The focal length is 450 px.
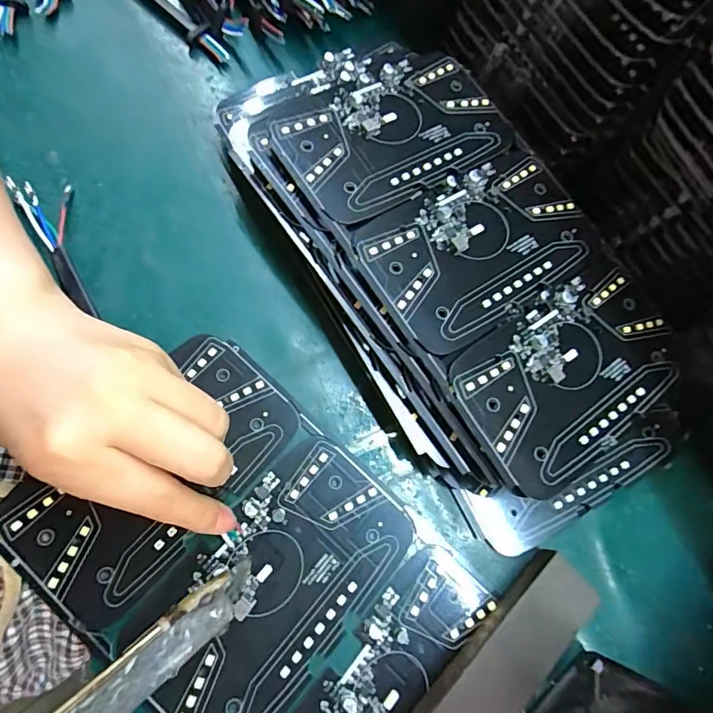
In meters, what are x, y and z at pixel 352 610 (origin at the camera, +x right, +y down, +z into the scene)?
(-0.002, 0.120, 0.212)

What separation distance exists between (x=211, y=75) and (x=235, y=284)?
14.8 centimetres

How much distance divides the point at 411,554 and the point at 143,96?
314 millimetres

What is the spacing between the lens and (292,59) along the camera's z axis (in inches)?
11.99

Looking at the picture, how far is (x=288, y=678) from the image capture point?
0.657 ft

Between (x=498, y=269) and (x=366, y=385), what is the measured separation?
0.303 feet

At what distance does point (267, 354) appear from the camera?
244mm

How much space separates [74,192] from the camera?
253 mm

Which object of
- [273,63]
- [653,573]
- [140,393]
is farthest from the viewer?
[273,63]

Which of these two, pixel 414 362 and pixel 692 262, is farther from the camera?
pixel 692 262

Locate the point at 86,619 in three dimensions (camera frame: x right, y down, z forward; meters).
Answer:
(-0.117, 0.114, 0.194)

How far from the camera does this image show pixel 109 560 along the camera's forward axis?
0.663ft

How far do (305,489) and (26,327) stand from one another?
5.46 inches

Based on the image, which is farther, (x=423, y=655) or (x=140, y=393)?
(x=423, y=655)

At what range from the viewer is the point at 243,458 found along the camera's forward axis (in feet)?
0.736

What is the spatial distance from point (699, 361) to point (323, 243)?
21.9 cm

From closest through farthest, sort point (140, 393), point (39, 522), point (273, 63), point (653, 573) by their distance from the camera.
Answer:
point (140, 393) → point (39, 522) → point (653, 573) → point (273, 63)

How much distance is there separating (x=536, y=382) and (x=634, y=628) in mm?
137

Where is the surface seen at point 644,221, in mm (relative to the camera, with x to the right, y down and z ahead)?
(167, -78, 263)

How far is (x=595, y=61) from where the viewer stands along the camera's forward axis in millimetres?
246

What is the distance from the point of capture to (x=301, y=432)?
23.3cm

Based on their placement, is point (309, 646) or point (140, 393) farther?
point (309, 646)

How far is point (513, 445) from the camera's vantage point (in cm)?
20.8
